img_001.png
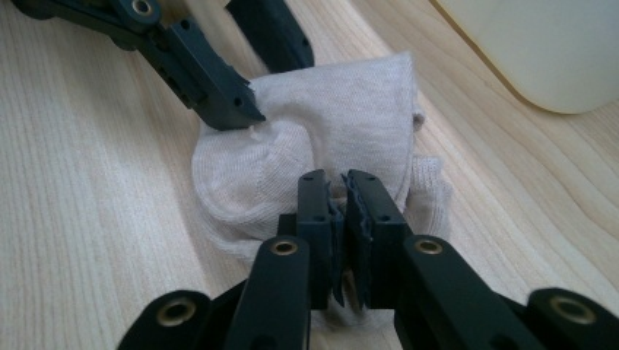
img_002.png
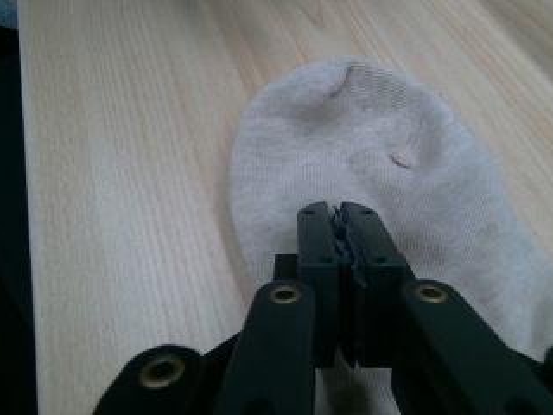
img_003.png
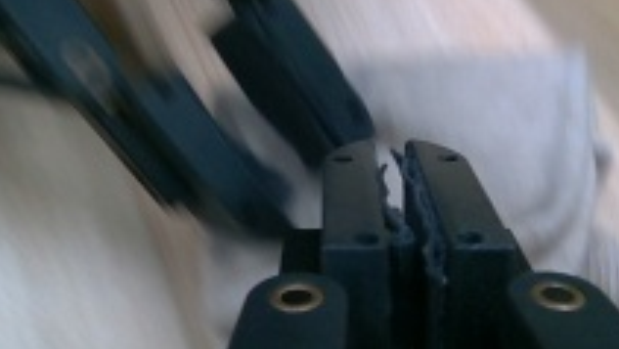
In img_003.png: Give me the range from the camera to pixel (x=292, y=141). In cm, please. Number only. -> 13
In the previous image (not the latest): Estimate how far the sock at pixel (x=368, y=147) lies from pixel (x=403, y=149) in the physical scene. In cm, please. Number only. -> 1
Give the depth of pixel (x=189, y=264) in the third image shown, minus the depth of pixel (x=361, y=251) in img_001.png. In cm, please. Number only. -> 7
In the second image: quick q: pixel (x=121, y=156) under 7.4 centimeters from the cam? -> nope
